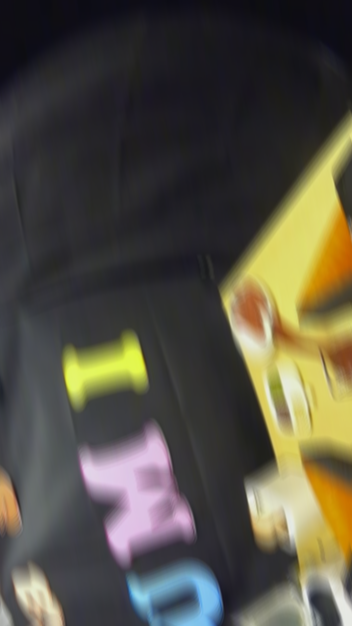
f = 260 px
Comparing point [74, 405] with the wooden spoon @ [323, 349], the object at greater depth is point [74, 405].
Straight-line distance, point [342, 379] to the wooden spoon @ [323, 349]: 0.065 m.
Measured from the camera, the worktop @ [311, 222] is 0.403 m away.
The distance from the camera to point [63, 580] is 0.385 m.
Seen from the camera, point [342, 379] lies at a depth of 0.305 m.
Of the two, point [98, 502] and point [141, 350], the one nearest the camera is point [98, 502].
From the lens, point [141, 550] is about 0.497 m away.
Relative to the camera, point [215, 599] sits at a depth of 0.400 m.
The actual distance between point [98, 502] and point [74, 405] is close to 0.317 m.
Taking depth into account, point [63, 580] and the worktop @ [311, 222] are 1.232 m apart.
